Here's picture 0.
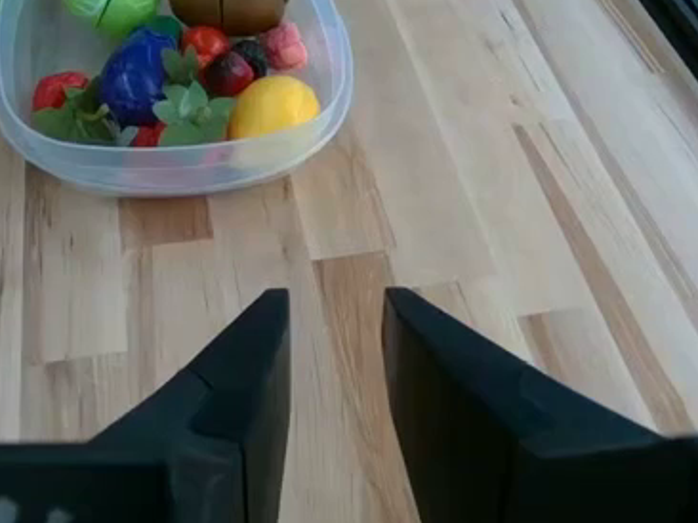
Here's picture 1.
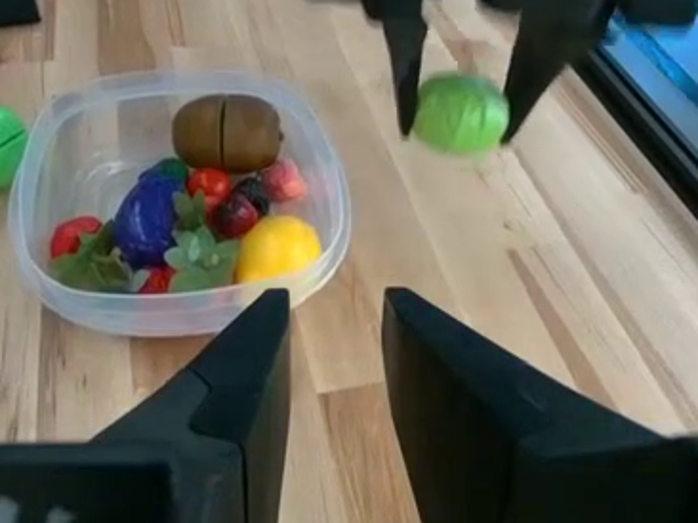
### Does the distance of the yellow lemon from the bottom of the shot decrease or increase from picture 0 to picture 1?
decrease

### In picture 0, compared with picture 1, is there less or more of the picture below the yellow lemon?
more

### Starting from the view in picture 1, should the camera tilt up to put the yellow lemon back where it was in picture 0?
no

